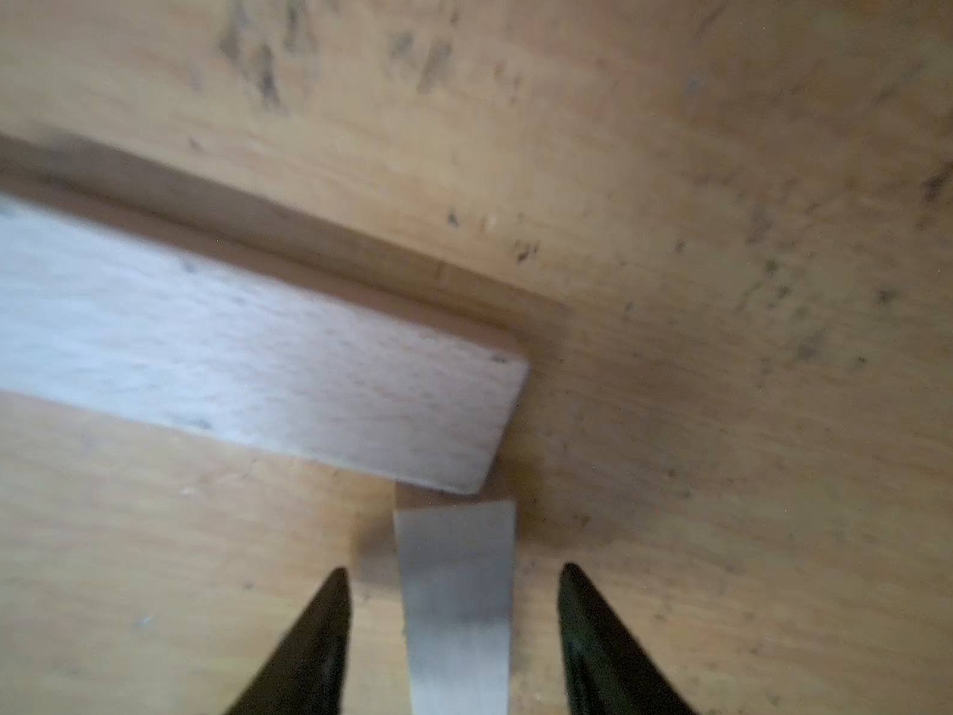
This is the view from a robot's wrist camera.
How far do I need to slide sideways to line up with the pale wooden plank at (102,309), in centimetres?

5.4 to the left

